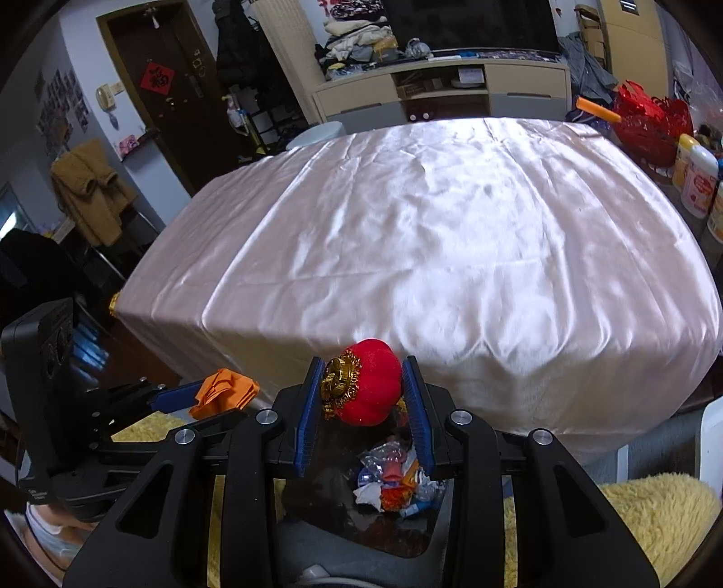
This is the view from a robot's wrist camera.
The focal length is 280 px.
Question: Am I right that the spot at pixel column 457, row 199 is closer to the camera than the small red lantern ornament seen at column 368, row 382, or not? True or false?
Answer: False

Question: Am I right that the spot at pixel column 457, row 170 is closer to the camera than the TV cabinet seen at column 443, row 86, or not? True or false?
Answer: True

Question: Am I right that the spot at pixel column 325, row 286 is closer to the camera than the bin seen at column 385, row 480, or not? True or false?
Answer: True

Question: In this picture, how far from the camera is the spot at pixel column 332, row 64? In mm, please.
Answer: 1308 millimetres

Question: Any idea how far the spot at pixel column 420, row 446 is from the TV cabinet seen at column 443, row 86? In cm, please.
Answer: 176.7 centimetres

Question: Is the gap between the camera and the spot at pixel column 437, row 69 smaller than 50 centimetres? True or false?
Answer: False

